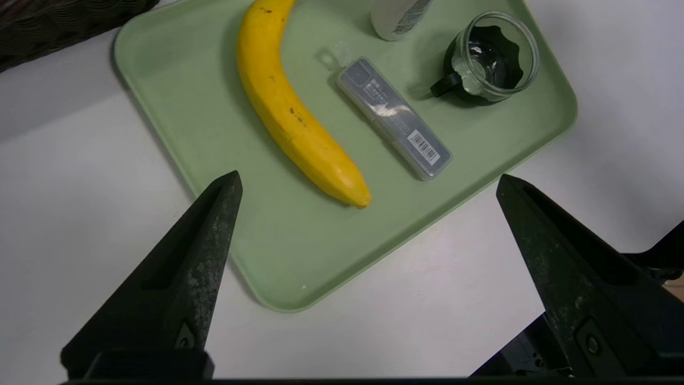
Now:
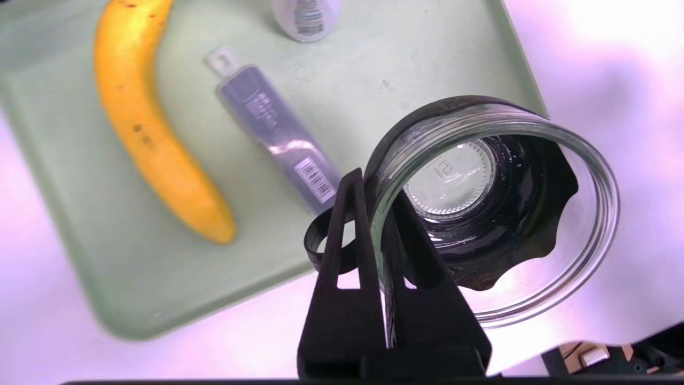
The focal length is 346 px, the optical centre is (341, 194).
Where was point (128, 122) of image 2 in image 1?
[283, 105]
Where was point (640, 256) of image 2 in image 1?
[644, 182]
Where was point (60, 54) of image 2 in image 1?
[186, 59]
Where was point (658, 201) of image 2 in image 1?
[645, 141]
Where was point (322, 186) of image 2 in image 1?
[430, 152]
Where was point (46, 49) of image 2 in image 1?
[174, 55]
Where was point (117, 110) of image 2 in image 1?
[273, 96]
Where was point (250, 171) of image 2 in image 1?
[365, 147]
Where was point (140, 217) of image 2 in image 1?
[278, 198]
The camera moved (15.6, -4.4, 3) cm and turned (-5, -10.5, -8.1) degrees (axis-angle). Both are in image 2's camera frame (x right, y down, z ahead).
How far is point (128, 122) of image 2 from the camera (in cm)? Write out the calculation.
In image 1: (283, 105)
Lens distortion: small
Without the rotation = (283, 105) rotated by (5, 10.5, 8.1) degrees = (362, 70)
Disparity in x = 362 - 128 = 234 px
Pixels from centre = 362 - 341 = 21 px
Depth = (focal length × move right - pixels from centre × move ahead) / disparity = (346 × 15.6 - 21 × 3) / 234 = (5397.6 - 63) / 234 = 5334.6 / 234 = 22.8 cm
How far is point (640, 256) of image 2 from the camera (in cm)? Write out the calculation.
In image 1: (644, 182)
Lens distortion: small
Without the rotation = (644, 182) rotated by (5, 10.5, 8.1) degrees = (780, 203)
Disparity in x = 780 - 640 = 140 px
Pixels from centre = 780 - 341 = 439 px
Depth = (focal length × move right - pixels from centre × move ahead) / disparity = (346 × 15.6 - 439 × 3) / 140 = (5397.6 - 1317) / 140 = 4080.6 / 140 = 29.1 cm
